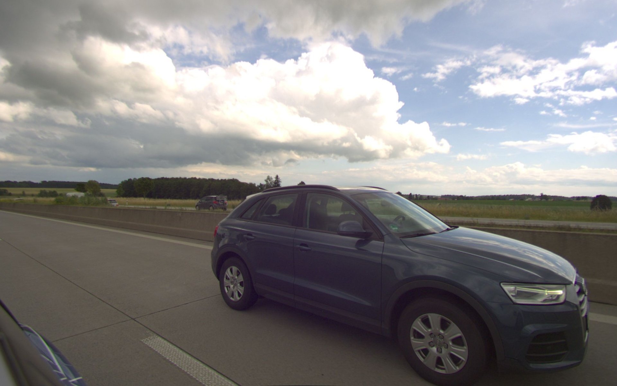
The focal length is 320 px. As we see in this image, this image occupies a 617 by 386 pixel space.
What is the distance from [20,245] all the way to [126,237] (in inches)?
117

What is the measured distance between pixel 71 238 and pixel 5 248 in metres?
2.33

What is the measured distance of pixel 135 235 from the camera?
1267 cm

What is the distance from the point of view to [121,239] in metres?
11.3

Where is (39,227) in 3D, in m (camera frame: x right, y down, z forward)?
(-13.87, 1.80, 16.82)

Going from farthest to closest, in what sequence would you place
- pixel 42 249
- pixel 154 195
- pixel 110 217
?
pixel 110 217
pixel 42 249
pixel 154 195

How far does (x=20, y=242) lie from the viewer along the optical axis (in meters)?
10.9

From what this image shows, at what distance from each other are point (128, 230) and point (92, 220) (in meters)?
5.76

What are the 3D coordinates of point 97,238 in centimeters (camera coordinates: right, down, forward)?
(-753, 164, 1168)

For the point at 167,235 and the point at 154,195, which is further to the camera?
the point at 167,235

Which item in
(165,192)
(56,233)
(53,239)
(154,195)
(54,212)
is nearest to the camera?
(165,192)

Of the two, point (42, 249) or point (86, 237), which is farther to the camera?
point (86, 237)

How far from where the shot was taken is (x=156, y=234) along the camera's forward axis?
12673 mm

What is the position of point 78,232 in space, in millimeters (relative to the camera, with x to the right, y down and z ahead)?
(-9851, 1710, 14006)

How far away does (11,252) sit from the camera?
889cm

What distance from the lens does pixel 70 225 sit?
57.6 feet

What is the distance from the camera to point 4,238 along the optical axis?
11940 millimetres

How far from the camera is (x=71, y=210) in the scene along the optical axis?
21327 mm

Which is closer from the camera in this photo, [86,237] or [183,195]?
[183,195]

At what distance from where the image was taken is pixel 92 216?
18.4m

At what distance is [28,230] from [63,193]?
13809 millimetres

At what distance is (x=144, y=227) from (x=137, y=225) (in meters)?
0.72

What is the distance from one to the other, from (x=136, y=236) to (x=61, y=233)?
14.4 ft
